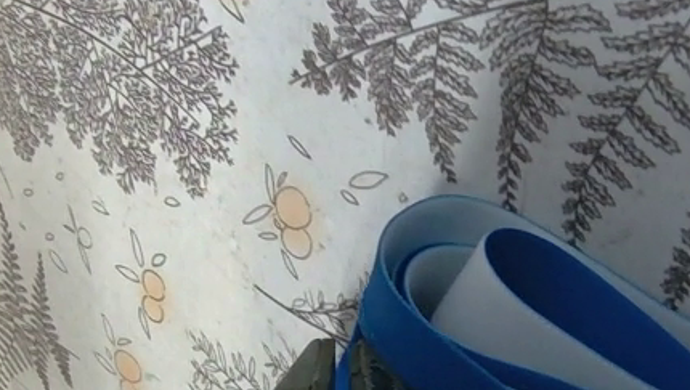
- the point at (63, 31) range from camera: 18.7 cm.
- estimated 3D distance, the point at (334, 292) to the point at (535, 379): 5.8 cm.
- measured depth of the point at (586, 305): 10.8 cm.
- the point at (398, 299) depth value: 11.1 cm.
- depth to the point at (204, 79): 15.9 cm.
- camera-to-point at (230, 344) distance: 17.7 cm.
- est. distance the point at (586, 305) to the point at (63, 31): 15.0 cm.
